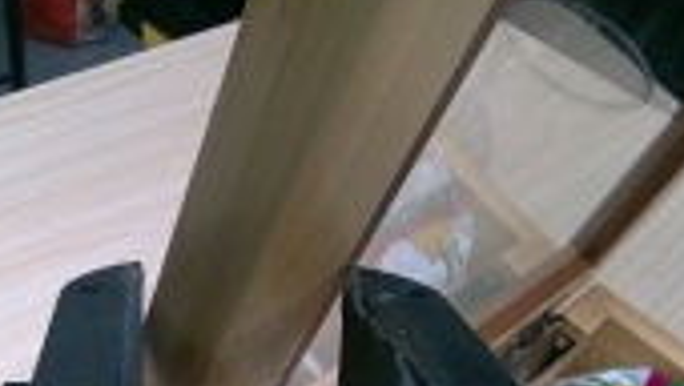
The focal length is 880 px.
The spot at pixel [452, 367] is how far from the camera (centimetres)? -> 8.4 cm
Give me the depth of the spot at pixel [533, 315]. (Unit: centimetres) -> 28.9 cm
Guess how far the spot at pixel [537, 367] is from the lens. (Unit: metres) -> 0.299 m
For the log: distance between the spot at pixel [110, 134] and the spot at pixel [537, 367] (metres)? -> 0.248 m
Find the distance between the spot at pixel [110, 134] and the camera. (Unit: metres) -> 0.443 m
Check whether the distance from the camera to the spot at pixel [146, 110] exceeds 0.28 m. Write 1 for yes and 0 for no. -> 1
